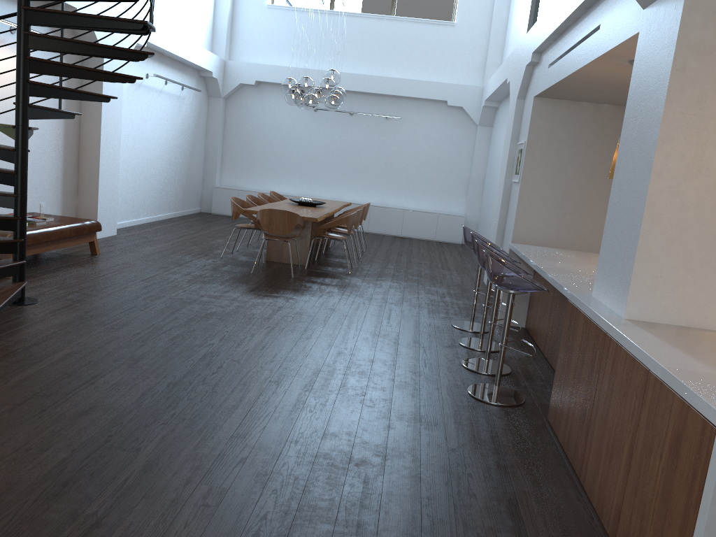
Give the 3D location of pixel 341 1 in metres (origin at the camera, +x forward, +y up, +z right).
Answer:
(13.65, 5.89, -0.36)

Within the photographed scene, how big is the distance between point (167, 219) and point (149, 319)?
23.4 ft

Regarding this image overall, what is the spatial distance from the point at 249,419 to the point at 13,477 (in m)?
1.21

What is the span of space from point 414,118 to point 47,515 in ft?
39.9

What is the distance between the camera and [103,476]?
278 centimetres

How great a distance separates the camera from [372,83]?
13.2 meters

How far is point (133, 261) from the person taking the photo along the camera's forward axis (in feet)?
24.9

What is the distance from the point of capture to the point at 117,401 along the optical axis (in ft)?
11.7

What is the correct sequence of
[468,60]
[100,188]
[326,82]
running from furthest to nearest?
1. [468,60]
2. [100,188]
3. [326,82]

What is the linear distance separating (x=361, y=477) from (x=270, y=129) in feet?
38.7

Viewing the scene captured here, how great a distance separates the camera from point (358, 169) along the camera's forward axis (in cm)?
1386

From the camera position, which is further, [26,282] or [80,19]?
[26,282]

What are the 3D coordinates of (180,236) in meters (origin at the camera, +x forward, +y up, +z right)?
(10.05, 0.52, -2.87)

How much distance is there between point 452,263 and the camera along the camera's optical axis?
10448mm

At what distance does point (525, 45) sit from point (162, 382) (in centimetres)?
632

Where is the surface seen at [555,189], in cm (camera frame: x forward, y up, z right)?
(753, 96, 240)

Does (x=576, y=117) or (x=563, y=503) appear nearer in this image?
(x=563, y=503)

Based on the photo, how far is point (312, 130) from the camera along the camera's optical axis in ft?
45.3

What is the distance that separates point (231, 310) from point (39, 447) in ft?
9.61

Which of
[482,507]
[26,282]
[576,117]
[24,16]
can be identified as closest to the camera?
[482,507]

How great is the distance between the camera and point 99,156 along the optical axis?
8713 millimetres

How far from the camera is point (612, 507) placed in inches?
108
